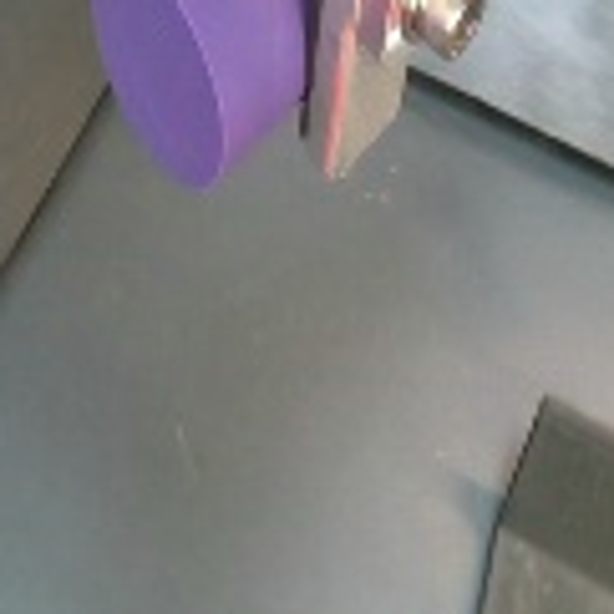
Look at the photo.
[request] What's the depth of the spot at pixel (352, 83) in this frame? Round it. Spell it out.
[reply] Thirteen centimetres.
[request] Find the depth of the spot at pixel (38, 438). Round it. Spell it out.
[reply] Twenty-nine centimetres.
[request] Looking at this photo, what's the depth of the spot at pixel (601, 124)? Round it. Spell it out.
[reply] Thirty-eight centimetres.
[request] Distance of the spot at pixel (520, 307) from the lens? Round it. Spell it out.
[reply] Thirty-five centimetres.
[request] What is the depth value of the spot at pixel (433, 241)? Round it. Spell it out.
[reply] Thirty-six centimetres.
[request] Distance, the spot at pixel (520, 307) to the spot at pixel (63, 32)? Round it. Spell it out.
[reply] Twenty-two centimetres.
